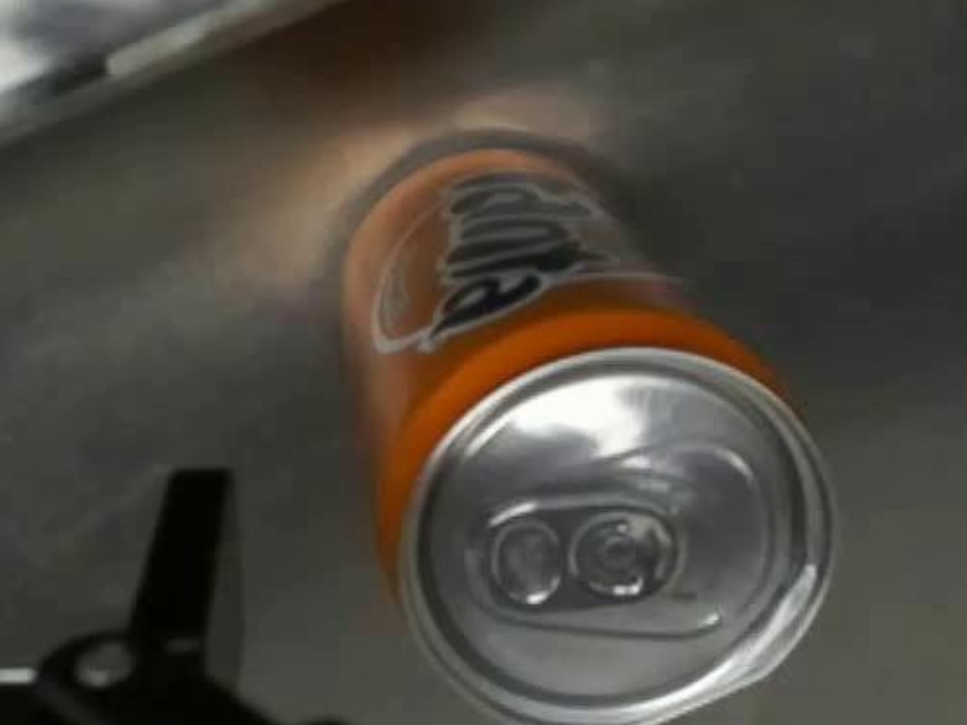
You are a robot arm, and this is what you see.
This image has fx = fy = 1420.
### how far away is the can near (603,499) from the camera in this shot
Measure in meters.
0.170 m

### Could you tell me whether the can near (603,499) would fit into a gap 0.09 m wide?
yes

